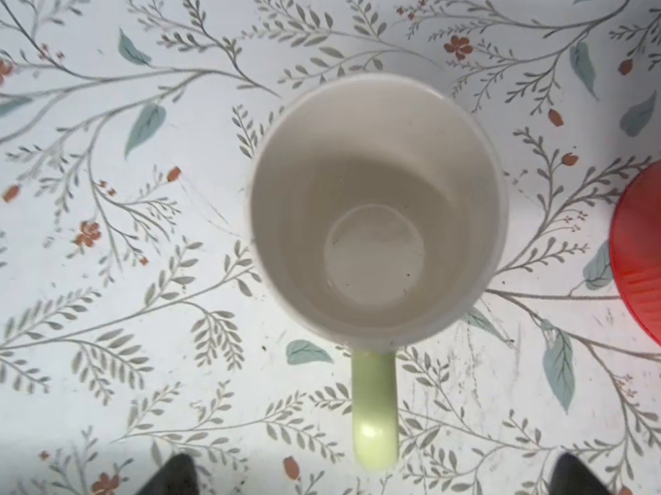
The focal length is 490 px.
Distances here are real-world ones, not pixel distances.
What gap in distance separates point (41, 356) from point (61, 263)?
4.3 cm

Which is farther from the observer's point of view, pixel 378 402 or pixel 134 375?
pixel 134 375

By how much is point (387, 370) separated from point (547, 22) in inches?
8.71

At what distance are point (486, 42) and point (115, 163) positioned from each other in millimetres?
214

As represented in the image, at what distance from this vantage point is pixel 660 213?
0.651ft

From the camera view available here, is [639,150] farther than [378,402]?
Yes

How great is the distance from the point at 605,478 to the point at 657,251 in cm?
10.3

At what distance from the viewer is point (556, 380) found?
0.233 meters

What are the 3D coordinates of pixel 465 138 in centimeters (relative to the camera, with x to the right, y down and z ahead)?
(4.6, -3.5, 15.9)

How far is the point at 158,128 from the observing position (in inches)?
10.67

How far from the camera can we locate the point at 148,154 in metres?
0.269

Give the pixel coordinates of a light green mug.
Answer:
[377,216]

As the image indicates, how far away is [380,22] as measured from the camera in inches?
10.66

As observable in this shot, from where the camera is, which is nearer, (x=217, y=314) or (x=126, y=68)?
(x=217, y=314)

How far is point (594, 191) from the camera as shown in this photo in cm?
24.5

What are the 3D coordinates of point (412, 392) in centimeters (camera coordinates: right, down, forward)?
(4.0, 6.5, 23.8)

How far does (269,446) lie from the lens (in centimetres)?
24.0

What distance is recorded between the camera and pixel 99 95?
0.277 meters
